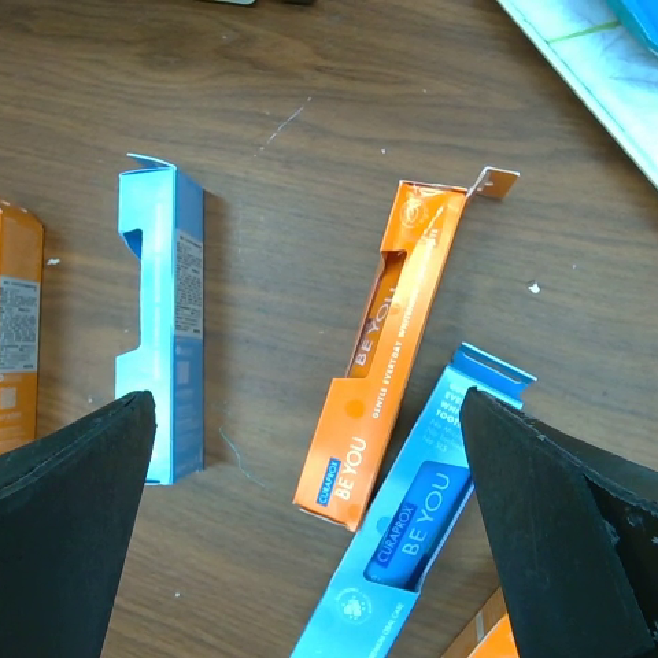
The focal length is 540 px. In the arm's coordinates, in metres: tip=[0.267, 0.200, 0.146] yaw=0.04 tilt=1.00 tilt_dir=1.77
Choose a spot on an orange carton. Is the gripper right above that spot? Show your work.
Orange carton: at (390, 350)
Spot straight below the gripper: (360, 398)
Gap right in the picture ≈ 0.013 m
Gap up in the picture ≈ 0.022 m
Picture right, in the arm's axes = (cos(yaw), sin(yaw)) = (cos(0.04), sin(0.04)) = (0.999, 0.040)
Picture up, in the arm's axes = (-sin(yaw), cos(yaw)) = (-0.040, 0.999)
Move = gap right × picture right + gap up × picture up = 0.013 × (0.999, 0.040) + 0.022 × (-0.040, 0.999) = (0.012, 0.022) m
Target = tip + move = (0.267, 0.200) + (0.012, 0.022) = (0.279, 0.222) m
Length of the move = √(0.012² + 0.022²) = 0.025 m
Lined up (within 0.02 m)? 0.025 ≥ 0.02, so no
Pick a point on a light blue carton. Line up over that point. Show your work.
Light blue carton: at (163, 322)
Spot straight below the gripper: (360, 398)
Gap right in the picture ≈ -0.098 m
Gap up in the picture ≈ 0.037 m
Picture right, in the arm's axes = (cos(yaw), sin(yaw)) = (cos(0.04), sin(0.04)) = (0.999, 0.040)
Picture up, in the arm's axes = (-sin(yaw), cos(yaw)) = (-0.040, 0.999)
Move = gap right × picture right + gap up × picture up = -0.098 × (0.999, 0.040) + 0.037 × (-0.040, 0.999) = (-0.099, 0.033) m
Target = tip + move = (0.267, 0.200) + (-0.099, 0.033) = (0.168, 0.233) m
Length of the move = √((-0.099)² + 0.033²) = 0.104 m
Lined up to begin with (within 0.02 m)? 0.104 ≥ 0.02, so no
